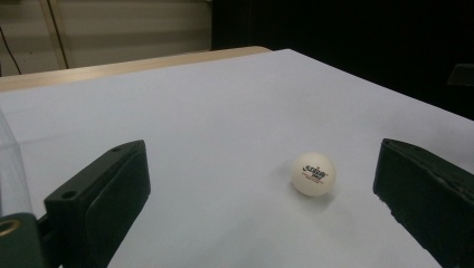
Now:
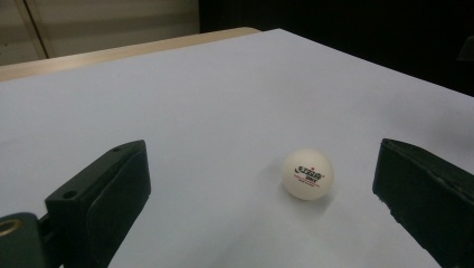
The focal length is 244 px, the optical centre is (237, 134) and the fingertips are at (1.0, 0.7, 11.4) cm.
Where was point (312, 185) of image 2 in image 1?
[317, 182]
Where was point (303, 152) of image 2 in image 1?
[309, 154]
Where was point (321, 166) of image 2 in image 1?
[325, 166]
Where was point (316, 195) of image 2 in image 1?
[321, 192]
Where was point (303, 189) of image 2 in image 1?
[309, 185]
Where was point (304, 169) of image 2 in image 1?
[311, 168]
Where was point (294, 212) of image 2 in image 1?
[300, 207]
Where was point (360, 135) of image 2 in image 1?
[361, 145]
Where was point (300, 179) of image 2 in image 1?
[307, 176]
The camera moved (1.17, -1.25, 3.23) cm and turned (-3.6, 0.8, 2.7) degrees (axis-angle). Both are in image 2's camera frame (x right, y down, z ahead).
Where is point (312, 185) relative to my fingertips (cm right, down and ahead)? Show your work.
Same point in image 1: (317, 182)
Lens distortion: small
Corrected for the turn = (317, 182) rotated by (3.6, -0.8, -2.7) degrees = (314, 162)
Parallax in y = 162 - 185 = -23 px
Pixels from centre = 162 - 134 = 28 px
Depth = (focal length * move down - pixels from centre * move ahead) / parallax = (244 * (-1.25) - 28 * 3.23) / (-23) = (-305 - 90.44) / (-23) = -395.44 / (-23) = 17.2 cm
Right of the camera = (x - centre x) * depth / focal length = (312 - 237) * 17.2 / 244 = 5.3 cm
Down from the camera = (y - centre y) * depth / focal length = (185 - 134) * 17.2 / 244 = 3.6 cm
From the fingertips = (right, down, depth) - fingertips = (5.3, 3.6, 17.2) - (1.0, 0.7, 11.4) = (4.3, 2.9, 5.8) cm
Between the fingers? no
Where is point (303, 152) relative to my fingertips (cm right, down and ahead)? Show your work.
Same point in image 1: (309, 154)
Lens distortion: small
Corrected for the turn = (309, 154) rotated by (3.6, -0.8, -2.7) degrees = (306, 135)
Parallax in y = 135 - 152 = -17 px
Pixels from centre = 135 - 134 = 1 px
Depth = (focal length * move down - pixels from centre * move ahead) / parallax = (244 * (-1.25) - 1 * 3.23) / (-17) = (-305 - 3.23) / (-17) = -308.23 / (-17) = 18.1 cm
Right of the camera = (x - centre x) * depth / focal length = (303 - 237) * 18.1 / 244 = 4.9 cm
Down from the camera = (y - centre y) * depth / focal length = (152 - 134) * 18.1 / 244 = 1.3 cm
From the fingertips = (right, down, depth) - fingertips = (4.9, 1.3, 18.1) - (1.0, 0.7, 11.4) = (3.9, 0.6, 6.7) cm
Between the fingers? no
